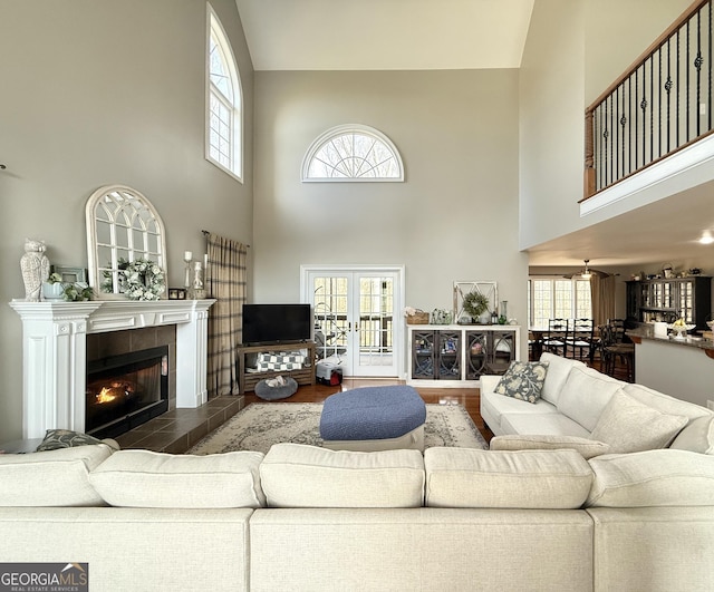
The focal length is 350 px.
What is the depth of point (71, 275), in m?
2.59
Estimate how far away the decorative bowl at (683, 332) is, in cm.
427.3
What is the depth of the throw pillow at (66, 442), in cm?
197.5
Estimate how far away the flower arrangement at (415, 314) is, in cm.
560.9
